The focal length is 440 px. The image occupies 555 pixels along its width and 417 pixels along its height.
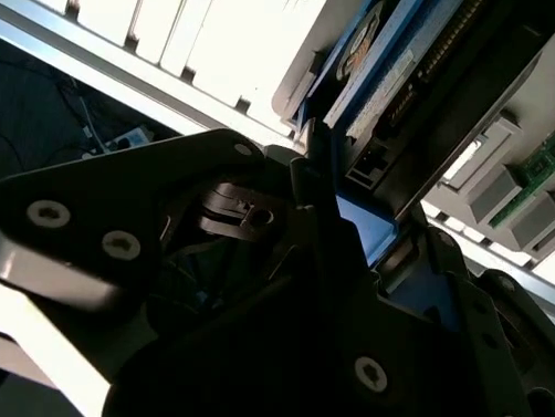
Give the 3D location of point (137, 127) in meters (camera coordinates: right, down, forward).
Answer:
(-0.391, -0.227, 1.235)

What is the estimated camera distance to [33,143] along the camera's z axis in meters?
1.319

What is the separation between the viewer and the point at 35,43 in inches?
11.11

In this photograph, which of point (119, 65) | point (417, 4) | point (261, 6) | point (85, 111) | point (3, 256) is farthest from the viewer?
point (85, 111)

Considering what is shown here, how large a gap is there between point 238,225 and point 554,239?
241 mm

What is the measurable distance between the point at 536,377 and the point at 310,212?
0.060 meters

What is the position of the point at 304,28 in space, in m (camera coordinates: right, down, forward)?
(0.016, -0.105, 0.250)

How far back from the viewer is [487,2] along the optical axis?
0.099 meters

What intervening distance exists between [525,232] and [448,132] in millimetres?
202

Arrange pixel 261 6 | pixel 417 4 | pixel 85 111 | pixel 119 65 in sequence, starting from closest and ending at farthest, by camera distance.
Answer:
pixel 417 4 < pixel 261 6 < pixel 119 65 < pixel 85 111

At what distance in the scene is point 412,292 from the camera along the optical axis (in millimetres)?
113

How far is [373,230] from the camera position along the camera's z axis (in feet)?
0.427

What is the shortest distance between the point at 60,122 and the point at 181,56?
1.153m

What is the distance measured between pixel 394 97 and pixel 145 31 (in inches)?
7.96

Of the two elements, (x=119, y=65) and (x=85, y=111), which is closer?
(x=119, y=65)

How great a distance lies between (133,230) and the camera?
77 mm

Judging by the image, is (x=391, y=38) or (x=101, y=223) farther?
(x=391, y=38)

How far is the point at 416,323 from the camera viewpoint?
87 mm

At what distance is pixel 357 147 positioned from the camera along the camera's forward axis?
0.131 m

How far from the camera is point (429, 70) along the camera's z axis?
4.42 inches

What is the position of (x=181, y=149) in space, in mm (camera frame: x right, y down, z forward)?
(-22, -14, 101)

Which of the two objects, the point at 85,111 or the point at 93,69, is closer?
the point at 93,69
